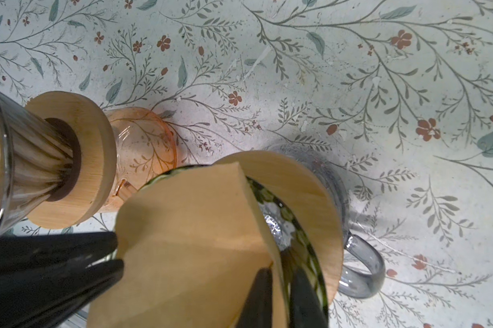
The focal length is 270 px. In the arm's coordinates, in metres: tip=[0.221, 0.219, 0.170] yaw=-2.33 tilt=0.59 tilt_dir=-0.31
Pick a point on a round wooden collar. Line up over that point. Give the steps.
Round wooden collar: pixel (310, 186)
Where the gripper would land: (306, 235)
Offset right in the image ≈ 0.002 m
Offset up in the image ≈ 0.024 m
Image right, in the arm's axes = (cos(yaw), sin(yaw)) = (cos(-2.33), sin(-2.33)) = (-0.688, -0.725)
Image up, in the arm's axes = (-sin(yaw), cos(yaw)) = (0.725, -0.688)
Move = offset right × image right + offset up × image up = 0.002 × (-0.688, -0.725) + 0.024 × (0.725, -0.688) = (0.016, -0.018) m
New position = tip + move = (0.221, 0.219) + (0.016, -0.018) = (0.237, 0.201) m
Length of the move = √(0.016² + (-0.018)²) = 0.024 m
Already lined up (within 0.02 m)? 0.024 ≥ 0.02, so no
